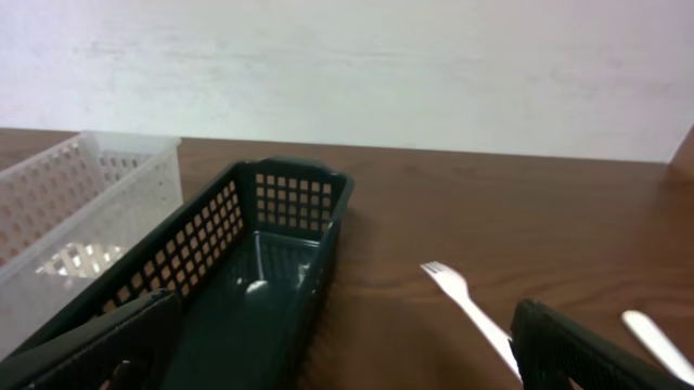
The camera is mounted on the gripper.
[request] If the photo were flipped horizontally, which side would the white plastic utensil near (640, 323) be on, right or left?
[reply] left
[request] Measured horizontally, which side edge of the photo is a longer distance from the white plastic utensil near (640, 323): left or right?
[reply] left
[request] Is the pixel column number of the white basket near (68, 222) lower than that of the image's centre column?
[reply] yes
